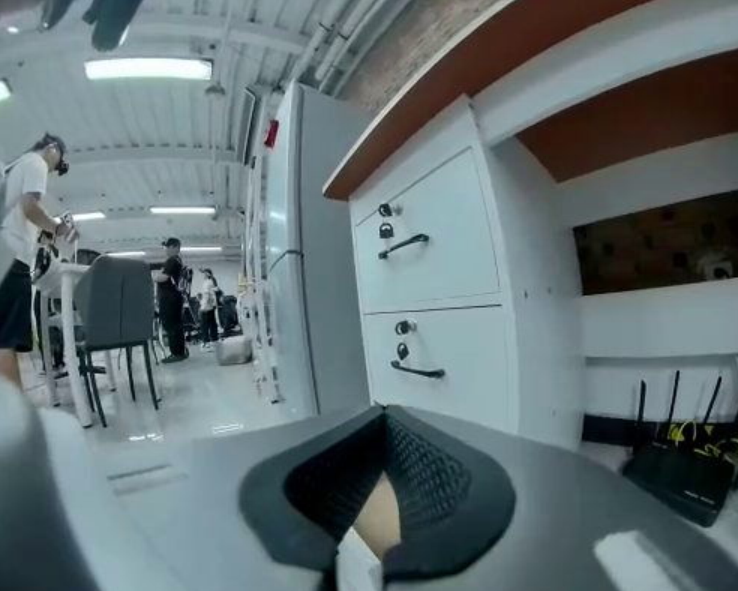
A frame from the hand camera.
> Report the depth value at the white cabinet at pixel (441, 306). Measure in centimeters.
28.2 cm
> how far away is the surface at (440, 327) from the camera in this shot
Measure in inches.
11.3 in
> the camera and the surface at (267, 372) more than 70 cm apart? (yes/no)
Yes
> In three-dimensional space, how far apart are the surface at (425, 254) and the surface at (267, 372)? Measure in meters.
1.139 m
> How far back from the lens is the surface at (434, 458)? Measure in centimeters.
7.1 cm
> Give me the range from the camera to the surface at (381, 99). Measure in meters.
1.176 m
